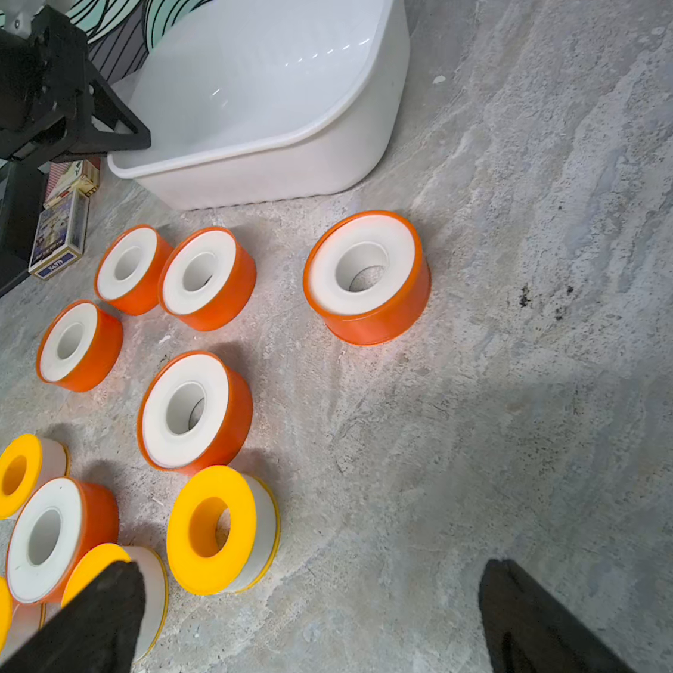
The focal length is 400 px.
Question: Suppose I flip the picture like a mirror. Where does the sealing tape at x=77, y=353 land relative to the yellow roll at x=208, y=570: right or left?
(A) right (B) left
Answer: (A) right

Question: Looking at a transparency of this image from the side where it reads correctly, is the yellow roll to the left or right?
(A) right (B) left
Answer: (B) left

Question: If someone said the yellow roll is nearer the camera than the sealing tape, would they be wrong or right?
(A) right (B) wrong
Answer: (A) right

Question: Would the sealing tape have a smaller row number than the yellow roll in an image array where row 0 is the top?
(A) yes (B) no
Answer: (A) yes

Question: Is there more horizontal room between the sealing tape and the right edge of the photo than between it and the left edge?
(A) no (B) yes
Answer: (B) yes

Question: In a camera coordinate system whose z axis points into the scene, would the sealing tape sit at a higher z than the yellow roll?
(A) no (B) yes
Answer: (B) yes

